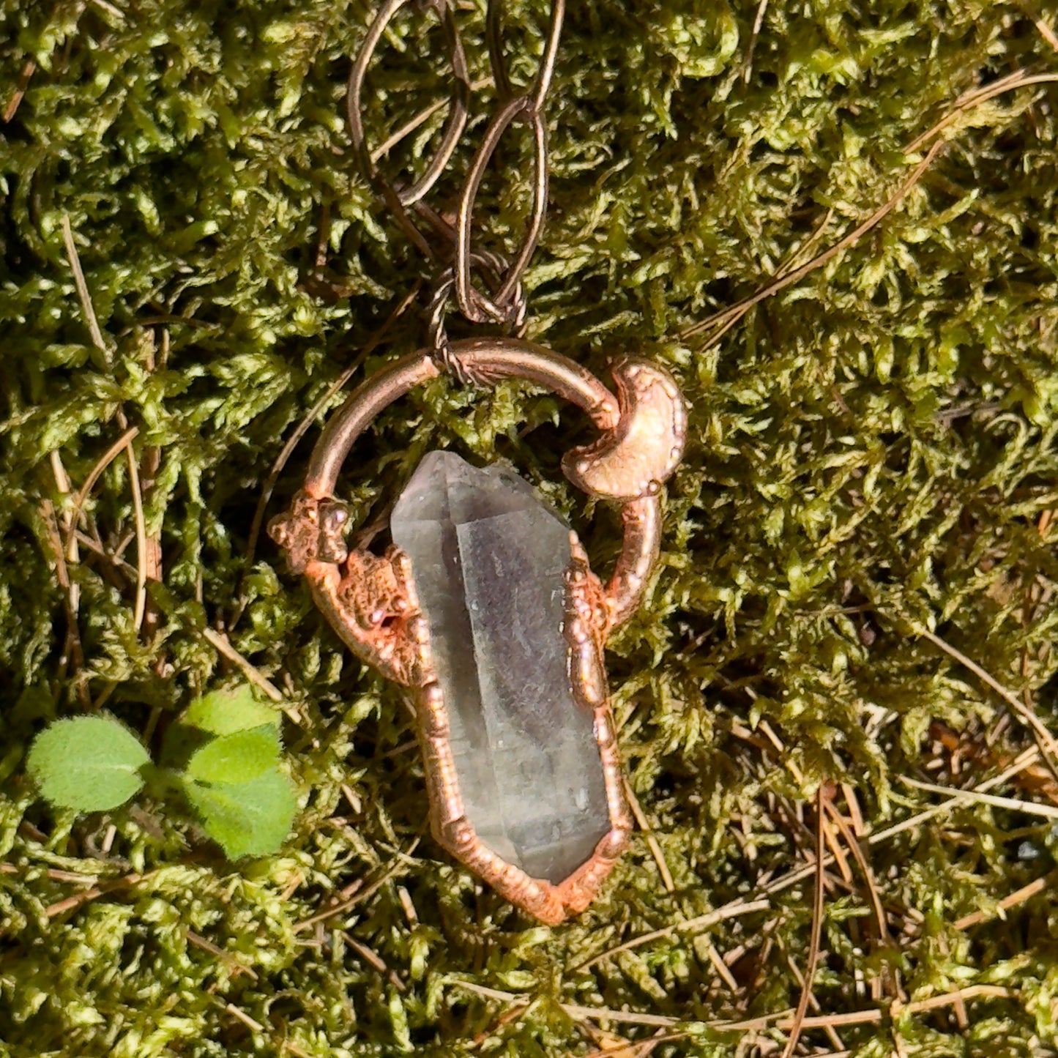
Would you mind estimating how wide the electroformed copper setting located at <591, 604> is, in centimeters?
About 4.0 centimeters.

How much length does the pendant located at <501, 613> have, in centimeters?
About 6.5 centimeters.

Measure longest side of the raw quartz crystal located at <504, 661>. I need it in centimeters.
About 5.0 centimeters.

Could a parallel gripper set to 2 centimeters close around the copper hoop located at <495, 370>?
No.

